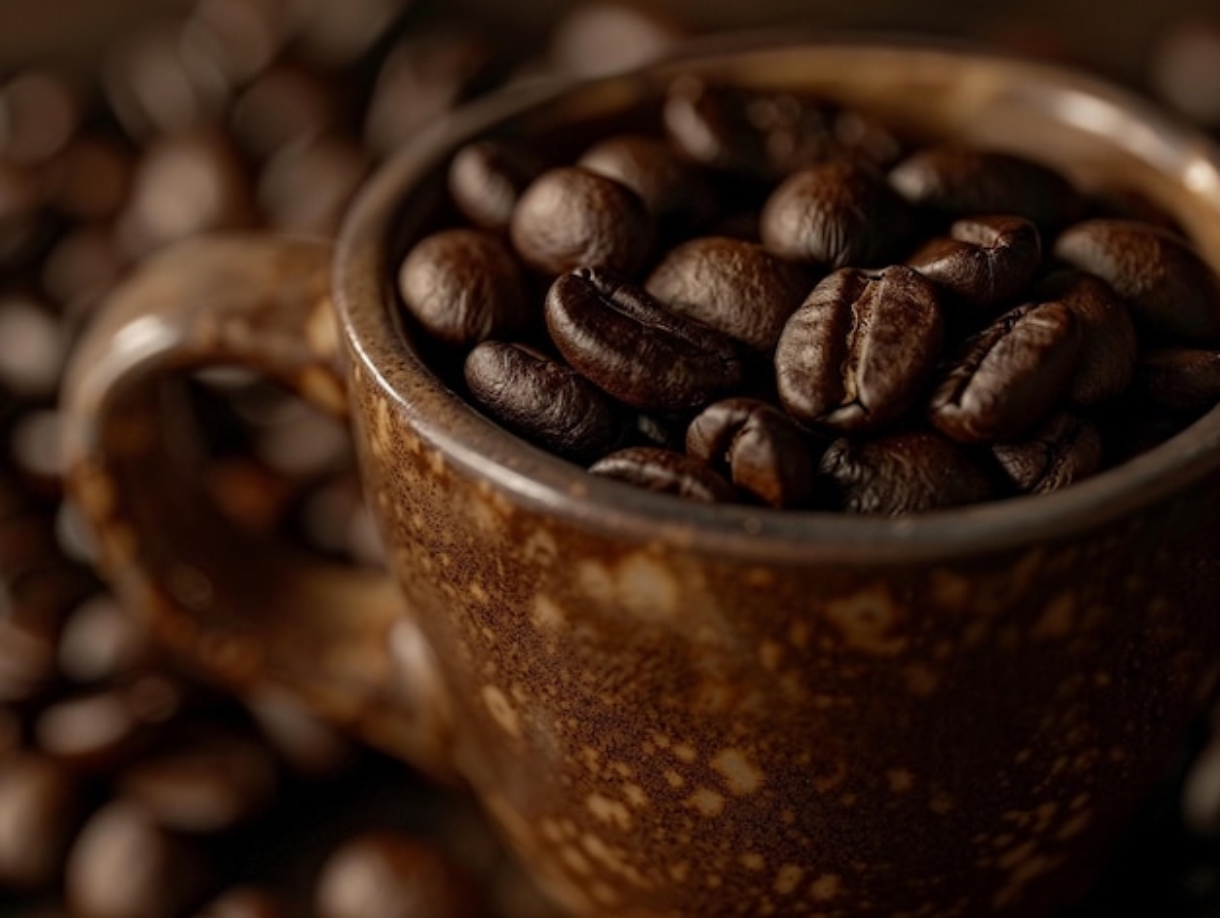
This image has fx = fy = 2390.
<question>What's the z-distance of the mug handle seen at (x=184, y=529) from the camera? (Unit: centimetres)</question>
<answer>approx. 16.8 centimetres</answer>
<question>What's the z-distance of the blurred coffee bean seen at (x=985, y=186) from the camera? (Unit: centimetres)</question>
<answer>approx. 14.6 centimetres</answer>
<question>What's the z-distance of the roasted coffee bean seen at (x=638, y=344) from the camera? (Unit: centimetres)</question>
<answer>approx. 13.2 centimetres</answer>
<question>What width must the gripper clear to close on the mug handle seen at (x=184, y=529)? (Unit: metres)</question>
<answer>approx. 0.019 metres</answer>
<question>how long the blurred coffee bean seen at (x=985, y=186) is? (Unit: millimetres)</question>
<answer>approx. 12 millimetres</answer>
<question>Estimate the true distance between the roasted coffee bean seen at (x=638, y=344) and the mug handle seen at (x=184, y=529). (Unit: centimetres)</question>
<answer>approx. 4.9 centimetres</answer>
